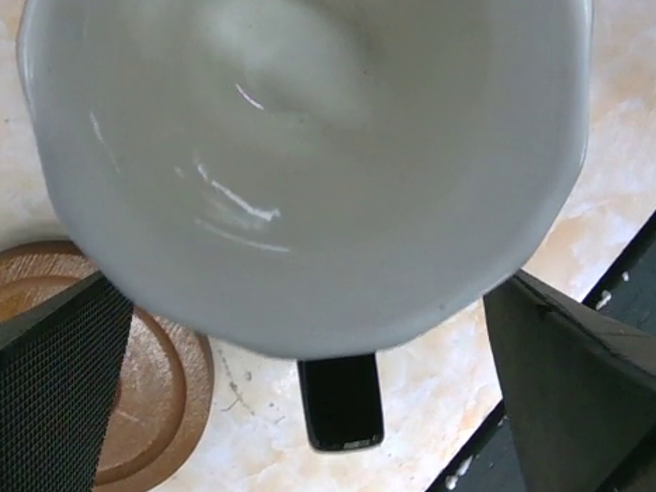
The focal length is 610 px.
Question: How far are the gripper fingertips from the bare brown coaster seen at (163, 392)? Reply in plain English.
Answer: The straight-line distance between the gripper tips and the bare brown coaster seen at (163, 392) is 112 mm.

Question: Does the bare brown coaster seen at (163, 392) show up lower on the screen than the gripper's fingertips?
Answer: Yes.

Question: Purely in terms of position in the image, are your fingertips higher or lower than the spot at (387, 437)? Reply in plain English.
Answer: In the image, the fingertips appear higher than the spot at (387, 437).

